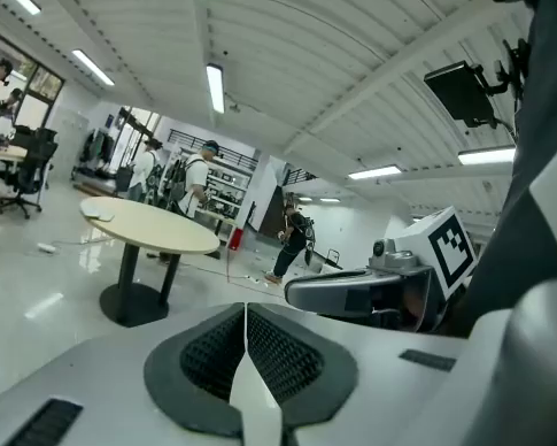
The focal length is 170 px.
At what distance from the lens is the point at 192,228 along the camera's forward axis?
1294 millimetres

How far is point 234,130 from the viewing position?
4.22m

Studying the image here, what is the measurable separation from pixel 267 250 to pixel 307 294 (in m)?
5.26

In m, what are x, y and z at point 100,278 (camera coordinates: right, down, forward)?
(-1.558, 0.534, 1.024)

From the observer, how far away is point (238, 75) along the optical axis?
2105 mm

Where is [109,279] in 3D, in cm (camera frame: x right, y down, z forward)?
(-150.7, 55.3, 109.2)

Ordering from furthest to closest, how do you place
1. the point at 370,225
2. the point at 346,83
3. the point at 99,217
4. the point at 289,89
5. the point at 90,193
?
the point at 370,225 > the point at 90,193 > the point at 289,89 > the point at 346,83 > the point at 99,217

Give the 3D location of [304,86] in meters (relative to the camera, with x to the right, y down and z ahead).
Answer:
(0.438, -1.876, 2.060)

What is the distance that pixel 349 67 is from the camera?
4.919 ft

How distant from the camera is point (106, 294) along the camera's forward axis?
0.92m

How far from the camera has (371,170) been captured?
2.90 meters

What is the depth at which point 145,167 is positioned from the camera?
2.10 meters

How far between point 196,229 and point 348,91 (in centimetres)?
242.3

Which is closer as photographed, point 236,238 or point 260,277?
point 260,277

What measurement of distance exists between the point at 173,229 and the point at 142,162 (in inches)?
78.13

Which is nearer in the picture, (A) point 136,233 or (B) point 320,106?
(A) point 136,233

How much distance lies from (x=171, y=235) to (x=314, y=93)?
256.9 centimetres

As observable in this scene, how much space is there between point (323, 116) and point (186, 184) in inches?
90.17

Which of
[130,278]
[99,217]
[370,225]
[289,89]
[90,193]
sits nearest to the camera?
[99,217]

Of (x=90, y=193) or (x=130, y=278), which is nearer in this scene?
(x=130, y=278)

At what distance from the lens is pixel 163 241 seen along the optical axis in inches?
29.55

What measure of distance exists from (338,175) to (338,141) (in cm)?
183.1

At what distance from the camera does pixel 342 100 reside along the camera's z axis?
6.506ft
